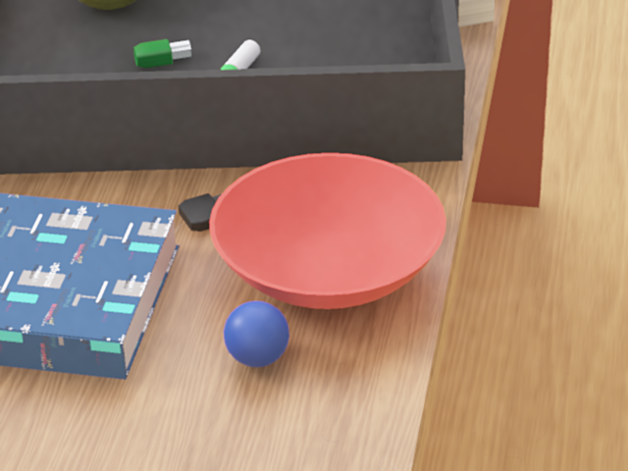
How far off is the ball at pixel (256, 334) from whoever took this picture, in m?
about 1.13 metres
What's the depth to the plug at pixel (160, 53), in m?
about 1.42 metres
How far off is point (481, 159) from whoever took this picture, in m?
about 2.31 metres
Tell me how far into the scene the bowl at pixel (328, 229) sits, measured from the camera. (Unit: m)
about 1.26 metres
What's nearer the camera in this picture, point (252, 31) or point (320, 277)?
point (320, 277)
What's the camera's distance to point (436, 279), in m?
about 1.22 metres
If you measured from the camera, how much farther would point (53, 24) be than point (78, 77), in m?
about 0.20 metres
